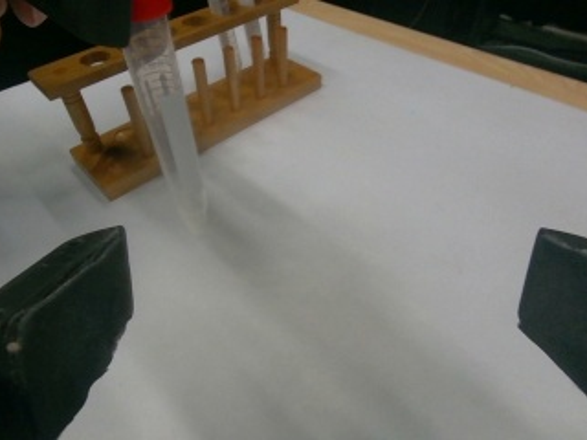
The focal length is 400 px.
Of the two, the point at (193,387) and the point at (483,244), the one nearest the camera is the point at (193,387).
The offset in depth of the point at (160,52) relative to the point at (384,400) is -8.1 centimetres.
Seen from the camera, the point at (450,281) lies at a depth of 25.5 centimetres.
